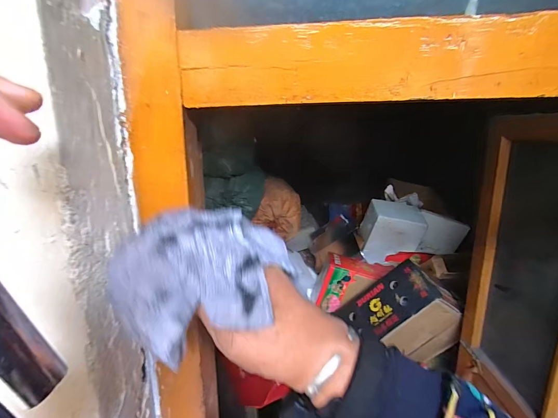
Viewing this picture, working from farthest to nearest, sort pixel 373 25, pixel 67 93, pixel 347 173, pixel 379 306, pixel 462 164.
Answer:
pixel 347 173, pixel 462 164, pixel 379 306, pixel 373 25, pixel 67 93

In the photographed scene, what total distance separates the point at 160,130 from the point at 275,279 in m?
0.158

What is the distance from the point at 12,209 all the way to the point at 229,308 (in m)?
0.163

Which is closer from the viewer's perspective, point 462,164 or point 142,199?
point 142,199

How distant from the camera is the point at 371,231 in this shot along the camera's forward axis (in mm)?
1620

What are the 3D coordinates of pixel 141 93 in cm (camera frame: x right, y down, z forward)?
(-11.2, -9.4, 26.6)

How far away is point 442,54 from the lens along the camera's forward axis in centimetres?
23.7

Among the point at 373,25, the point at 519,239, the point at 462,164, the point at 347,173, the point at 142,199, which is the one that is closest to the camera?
the point at 373,25

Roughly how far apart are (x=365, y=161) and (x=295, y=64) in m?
2.178

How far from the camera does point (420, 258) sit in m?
1.653

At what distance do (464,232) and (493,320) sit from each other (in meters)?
0.659

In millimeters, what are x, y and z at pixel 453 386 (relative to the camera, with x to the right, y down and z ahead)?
(126, 128, 235)

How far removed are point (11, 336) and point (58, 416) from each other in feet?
0.627

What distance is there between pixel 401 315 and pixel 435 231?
0.669 metres

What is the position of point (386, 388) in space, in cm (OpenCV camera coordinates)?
(7.6, 12.6, 22.9)

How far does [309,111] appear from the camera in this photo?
2.337m

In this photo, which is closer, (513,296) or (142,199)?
(142,199)

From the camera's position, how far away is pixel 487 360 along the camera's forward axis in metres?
1.090

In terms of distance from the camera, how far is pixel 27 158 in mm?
211

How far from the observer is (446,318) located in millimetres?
1215

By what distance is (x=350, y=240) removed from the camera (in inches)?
73.94

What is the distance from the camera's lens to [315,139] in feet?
7.901
